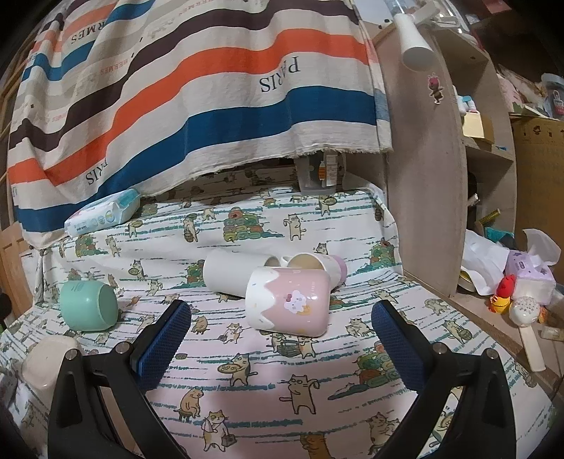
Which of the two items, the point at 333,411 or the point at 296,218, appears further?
the point at 296,218

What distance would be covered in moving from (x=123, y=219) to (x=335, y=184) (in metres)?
0.457

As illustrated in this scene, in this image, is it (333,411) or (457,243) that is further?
(457,243)

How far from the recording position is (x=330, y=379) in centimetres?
18.2

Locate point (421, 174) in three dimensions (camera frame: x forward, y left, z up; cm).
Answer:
(30.4, -23.7, 10.8)

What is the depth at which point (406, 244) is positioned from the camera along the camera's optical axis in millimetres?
375

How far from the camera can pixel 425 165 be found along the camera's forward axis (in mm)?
286

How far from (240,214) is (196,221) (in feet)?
0.281

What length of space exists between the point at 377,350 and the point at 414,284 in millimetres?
180

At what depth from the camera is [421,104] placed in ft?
0.815

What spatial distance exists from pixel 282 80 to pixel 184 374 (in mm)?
480

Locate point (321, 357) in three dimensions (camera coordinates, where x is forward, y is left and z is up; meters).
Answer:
(0.217, -0.045, -0.135)

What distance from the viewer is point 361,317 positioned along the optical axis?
27.7 cm

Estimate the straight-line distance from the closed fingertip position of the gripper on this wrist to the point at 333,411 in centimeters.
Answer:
12.7

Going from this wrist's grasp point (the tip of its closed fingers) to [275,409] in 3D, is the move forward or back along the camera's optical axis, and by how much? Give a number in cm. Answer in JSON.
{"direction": "forward", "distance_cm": 2.2}

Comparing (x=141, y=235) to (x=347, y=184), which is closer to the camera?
(x=141, y=235)

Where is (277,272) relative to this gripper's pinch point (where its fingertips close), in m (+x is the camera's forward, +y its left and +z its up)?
(0.125, 0.006, -0.004)

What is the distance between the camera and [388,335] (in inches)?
3.44

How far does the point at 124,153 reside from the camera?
380 mm

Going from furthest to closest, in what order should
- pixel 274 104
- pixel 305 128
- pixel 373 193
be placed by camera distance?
1. pixel 373 193
2. pixel 274 104
3. pixel 305 128

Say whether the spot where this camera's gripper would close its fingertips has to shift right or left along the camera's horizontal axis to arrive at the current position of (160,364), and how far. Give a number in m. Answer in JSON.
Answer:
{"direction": "left", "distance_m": 0.053}

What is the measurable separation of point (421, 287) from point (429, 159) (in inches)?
8.59

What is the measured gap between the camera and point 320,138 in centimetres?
31.9

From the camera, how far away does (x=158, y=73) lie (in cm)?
30.8

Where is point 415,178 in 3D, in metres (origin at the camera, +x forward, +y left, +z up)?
(0.321, -0.236, 0.105)

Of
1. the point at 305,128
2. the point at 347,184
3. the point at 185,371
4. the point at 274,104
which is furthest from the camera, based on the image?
the point at 347,184

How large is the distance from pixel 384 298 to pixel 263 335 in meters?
0.197
